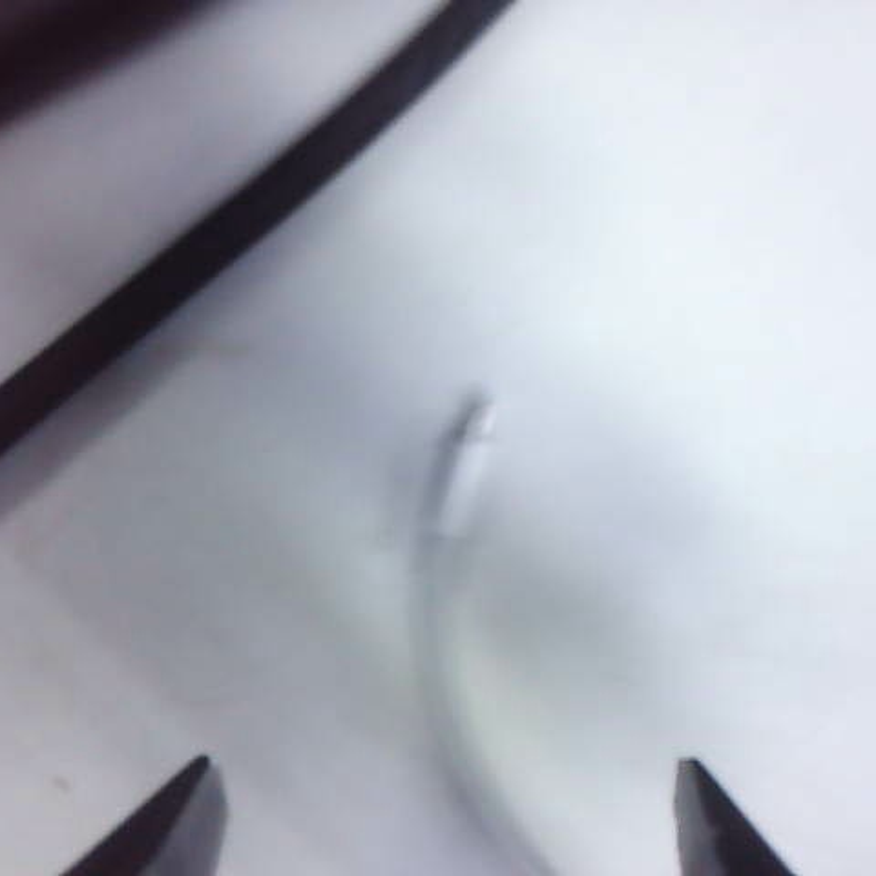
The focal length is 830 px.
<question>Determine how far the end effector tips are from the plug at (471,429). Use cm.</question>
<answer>7.6 cm</answer>
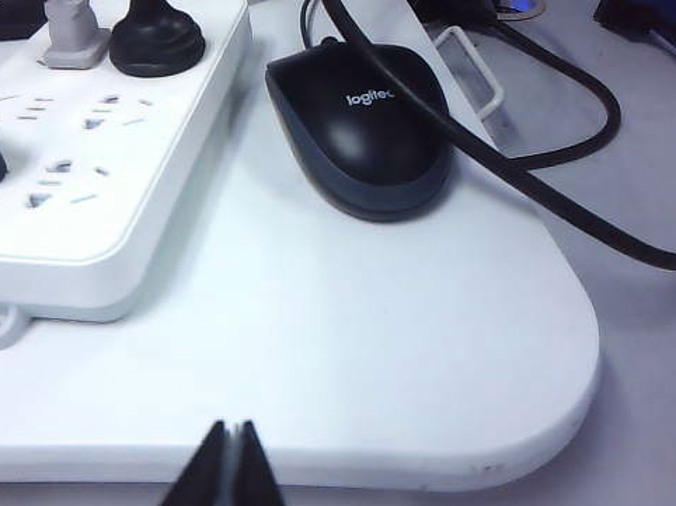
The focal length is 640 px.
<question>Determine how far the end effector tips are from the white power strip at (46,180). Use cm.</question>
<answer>12.4 cm</answer>
